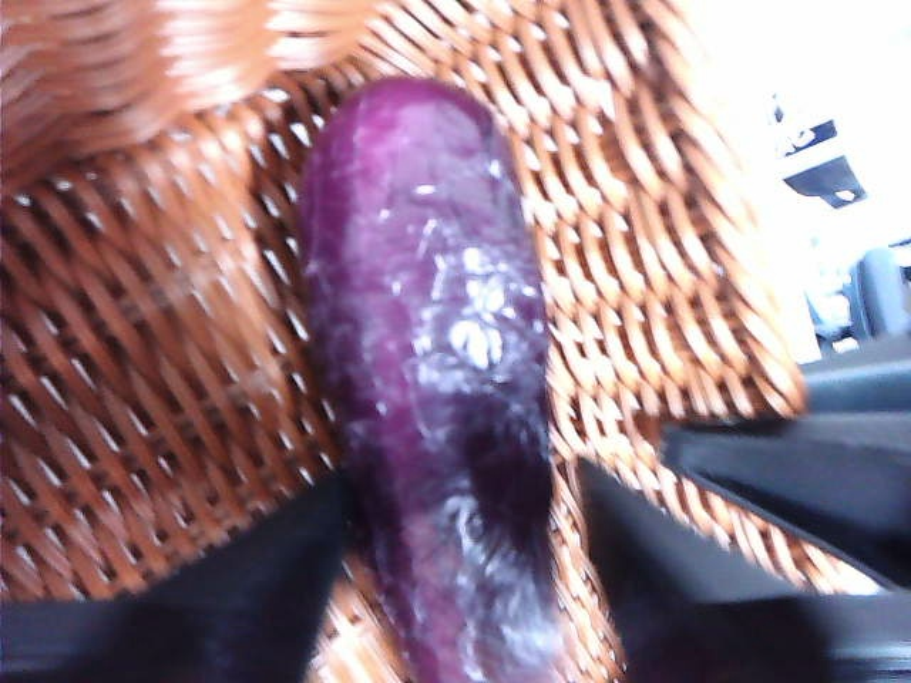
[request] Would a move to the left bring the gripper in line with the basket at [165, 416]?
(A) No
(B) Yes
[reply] (B)
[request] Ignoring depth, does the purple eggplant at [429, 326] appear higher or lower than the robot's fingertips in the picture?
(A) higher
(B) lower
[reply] (A)
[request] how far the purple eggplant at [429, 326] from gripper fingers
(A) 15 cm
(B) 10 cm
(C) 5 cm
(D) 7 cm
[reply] (C)
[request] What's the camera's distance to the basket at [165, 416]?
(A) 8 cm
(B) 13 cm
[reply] (B)
